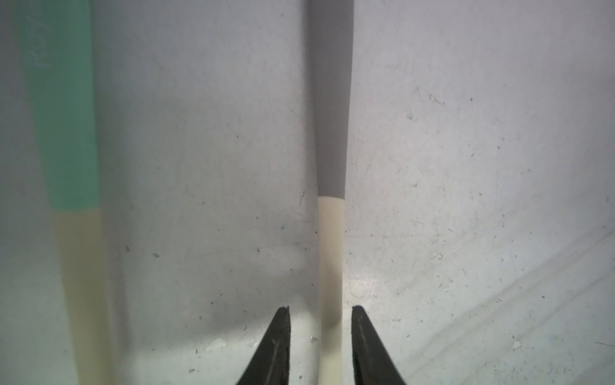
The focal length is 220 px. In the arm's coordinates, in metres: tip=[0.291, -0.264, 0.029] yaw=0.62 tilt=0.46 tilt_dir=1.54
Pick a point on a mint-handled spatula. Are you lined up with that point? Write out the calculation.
Mint-handled spatula: at (62, 133)
Where the gripper would land: (310, 298)
Gap right in the image ≈ -0.086 m
Gap up in the image ≈ 0.071 m
Image right, in the arm's axes = (cos(yaw), sin(yaw)) = (cos(0.62), sin(0.62)) = (0.814, 0.581)
Image up, in the arm's axes = (-sin(yaw), cos(yaw)) = (-0.581, 0.814)
Move = gap right × image right + gap up × image up = -0.086 × (0.814, 0.581) + 0.071 × (-0.581, 0.814) = (-0.111, 0.008) m
Target = tip + move = (0.291, -0.264) + (-0.111, 0.008) = (0.180, -0.256) m
Length of the move = √((-0.111)² + 0.008²) = 0.111 m
Lined up (within 0.02 m)? 0.111 ≥ 0.02, so no
